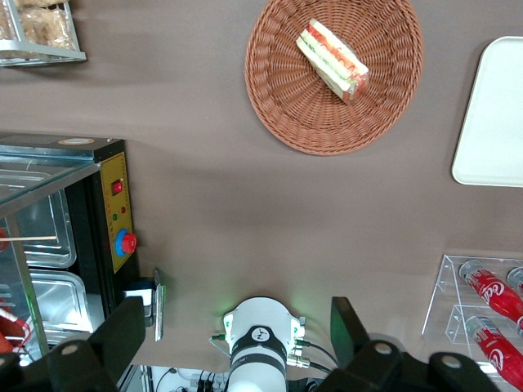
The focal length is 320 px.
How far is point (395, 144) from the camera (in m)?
0.621
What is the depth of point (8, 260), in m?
0.404
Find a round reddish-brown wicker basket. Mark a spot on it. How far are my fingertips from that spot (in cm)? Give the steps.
Where the fingertips would meet: at (240, 301), depth ≈ 16.3 cm
Round reddish-brown wicker basket: at (292, 102), depth ≈ 59.1 cm
Forward = object depth − fingertip depth = 59.1 − 16.3 = 42.8 cm
Right of the fingertips ≈ 6.7 cm
Down from the fingertips ≈ -23.5 cm
Distance = √(forward² + right² + down²) = √(42.8² + 6.7² + (-23.5)²) = 49.3 cm
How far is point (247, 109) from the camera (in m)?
0.613
